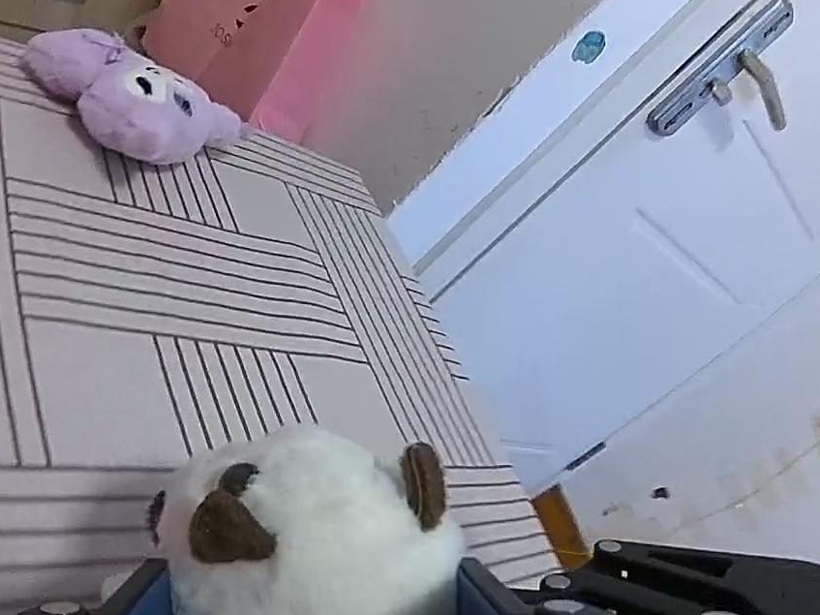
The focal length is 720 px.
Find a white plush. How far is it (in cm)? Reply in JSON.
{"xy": [311, 582], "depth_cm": 13.1}
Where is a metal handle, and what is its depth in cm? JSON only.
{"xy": [722, 79], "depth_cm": 61.2}
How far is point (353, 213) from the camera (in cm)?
46.0
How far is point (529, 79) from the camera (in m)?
0.586
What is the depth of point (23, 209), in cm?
26.7
